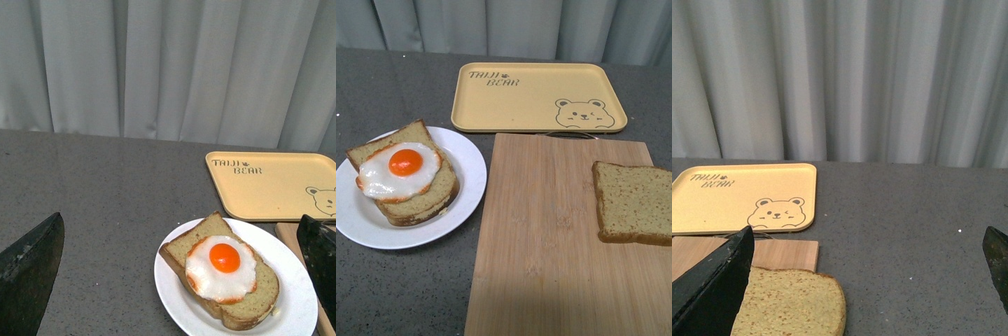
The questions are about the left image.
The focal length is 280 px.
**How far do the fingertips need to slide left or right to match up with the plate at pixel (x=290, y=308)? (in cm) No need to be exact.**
right: 16

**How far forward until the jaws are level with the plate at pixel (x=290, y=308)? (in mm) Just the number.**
129

